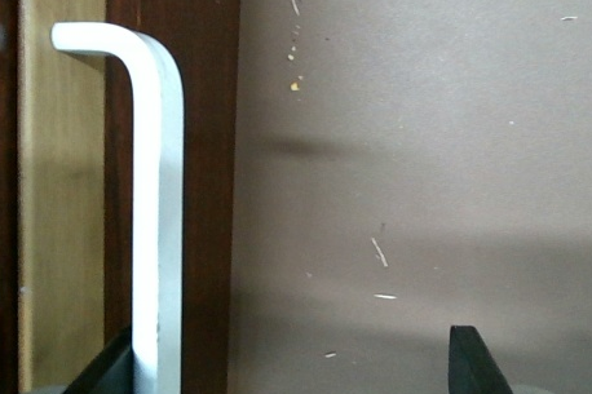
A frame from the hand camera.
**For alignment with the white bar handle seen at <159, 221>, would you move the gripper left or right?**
Left

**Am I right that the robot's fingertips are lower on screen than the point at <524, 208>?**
Yes

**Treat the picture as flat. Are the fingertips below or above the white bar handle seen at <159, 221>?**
Below

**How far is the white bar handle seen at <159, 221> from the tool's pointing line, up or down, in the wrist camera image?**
Up: 4.5 centimetres

